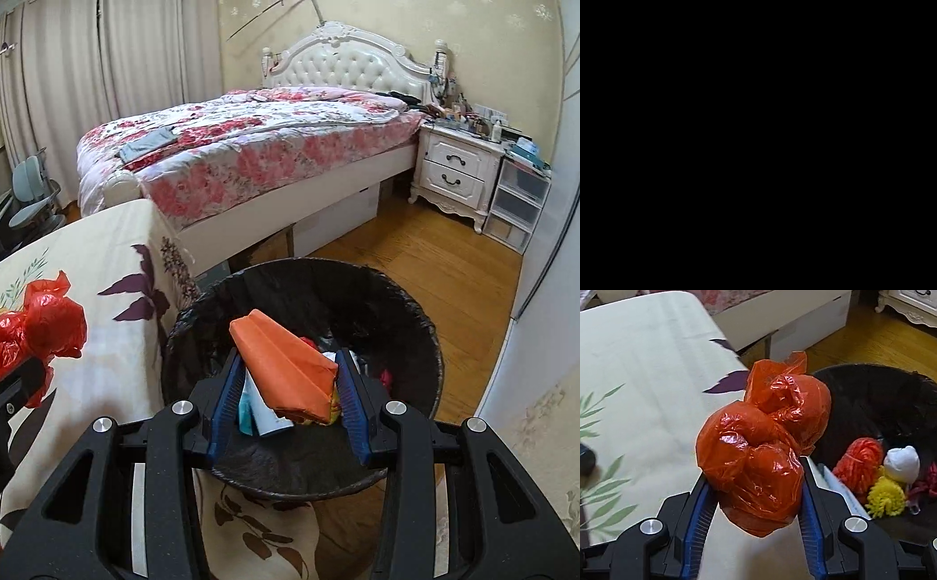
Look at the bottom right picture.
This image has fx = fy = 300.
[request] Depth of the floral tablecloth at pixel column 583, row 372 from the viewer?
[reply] The floral tablecloth at pixel column 583, row 372 lies at roughly 23.6cm from the camera.
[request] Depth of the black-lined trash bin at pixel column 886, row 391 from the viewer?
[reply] The black-lined trash bin at pixel column 886, row 391 lies at roughly 38.3cm from the camera.
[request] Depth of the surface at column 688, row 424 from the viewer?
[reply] The surface at column 688, row 424 lies at roughly 20.5cm from the camera.
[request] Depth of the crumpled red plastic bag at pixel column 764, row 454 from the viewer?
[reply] The crumpled red plastic bag at pixel column 764, row 454 lies at roughly 10.0cm from the camera.
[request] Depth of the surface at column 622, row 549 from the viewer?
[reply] The surface at column 622, row 549 lies at roughly 6.8cm from the camera.
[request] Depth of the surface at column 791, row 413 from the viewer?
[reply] The surface at column 791, row 413 lies at roughly 11.4cm from the camera.
